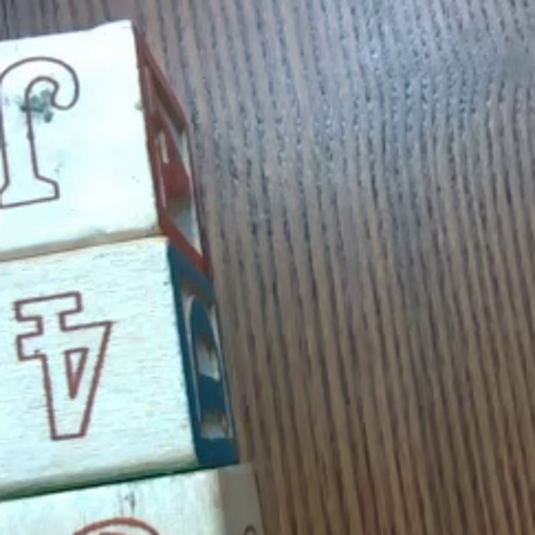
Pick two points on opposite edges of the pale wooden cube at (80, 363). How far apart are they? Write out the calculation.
Physical size: about 2.9 cm
Opposite edges: (64, 253), (99, 480)
Size in the image = sqrt((99 - 64)^2 + (480 - 253)^2) = 230 px
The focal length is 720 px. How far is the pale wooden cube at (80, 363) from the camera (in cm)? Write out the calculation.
Depth = focal length * physical size / size in the image = 720 * 2.9 / 230 = 9.1 cm
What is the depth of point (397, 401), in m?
0.116
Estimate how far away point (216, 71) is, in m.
0.122
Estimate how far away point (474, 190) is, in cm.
11.9
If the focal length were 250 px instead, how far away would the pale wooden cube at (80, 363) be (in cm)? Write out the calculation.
Depth = focal length * physical size / size in the image = 250 * 2.9 / 230 = 3.2 cm
